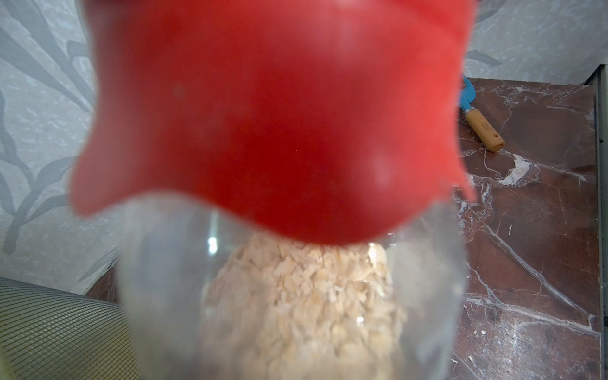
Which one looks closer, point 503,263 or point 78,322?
point 78,322

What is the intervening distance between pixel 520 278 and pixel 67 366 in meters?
0.475

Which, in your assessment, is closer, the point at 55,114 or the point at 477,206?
the point at 477,206

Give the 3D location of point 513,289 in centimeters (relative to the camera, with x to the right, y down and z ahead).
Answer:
(26.4, 11.8, 26.6)

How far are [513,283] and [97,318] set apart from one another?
1.591 feet

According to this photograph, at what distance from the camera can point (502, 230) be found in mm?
302

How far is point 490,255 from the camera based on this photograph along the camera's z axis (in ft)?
0.953

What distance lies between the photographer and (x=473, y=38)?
463 millimetres

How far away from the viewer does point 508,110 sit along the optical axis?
0.400 meters

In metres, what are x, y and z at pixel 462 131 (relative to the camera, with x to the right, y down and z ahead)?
(0.301, -0.101, 0.403)

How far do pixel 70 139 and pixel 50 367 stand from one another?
0.370 meters

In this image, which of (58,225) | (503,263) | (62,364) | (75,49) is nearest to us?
(62,364)

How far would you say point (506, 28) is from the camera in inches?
16.77

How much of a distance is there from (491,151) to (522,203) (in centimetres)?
9.5

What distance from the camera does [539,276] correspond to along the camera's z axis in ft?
0.873

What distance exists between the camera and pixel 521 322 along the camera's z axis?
249mm

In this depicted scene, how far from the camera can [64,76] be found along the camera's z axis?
349 millimetres

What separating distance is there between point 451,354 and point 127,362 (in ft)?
1.172

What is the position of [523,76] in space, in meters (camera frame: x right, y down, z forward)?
(0.481, -0.230, 0.463)

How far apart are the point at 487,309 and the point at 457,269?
50mm

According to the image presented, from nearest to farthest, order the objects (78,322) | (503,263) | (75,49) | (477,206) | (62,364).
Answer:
(62,364) → (78,322) → (503,263) → (477,206) → (75,49)

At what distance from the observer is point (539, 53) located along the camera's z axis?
0.427 meters

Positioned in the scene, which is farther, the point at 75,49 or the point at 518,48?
the point at 518,48
